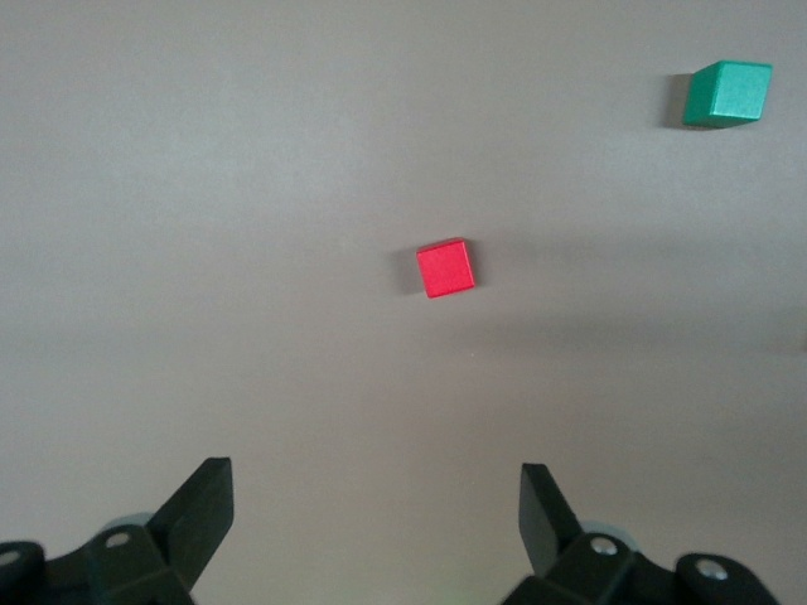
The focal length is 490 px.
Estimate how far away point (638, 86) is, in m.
0.497
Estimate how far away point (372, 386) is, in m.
0.578
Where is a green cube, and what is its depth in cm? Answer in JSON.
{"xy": [729, 88], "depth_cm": 45.1}
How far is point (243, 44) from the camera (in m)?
0.499
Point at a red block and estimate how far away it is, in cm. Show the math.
Location: (444, 261)
Edge pixels: (439, 242), (452, 292)
Apparent size = sqrt((452 - 439)^2 + (292 - 242)^2) = 52 px
Real size: about 5.2 cm
Distance from the camera = focal length * real size / apparent size = 490 * 5.2 / 52 = 49.0 cm
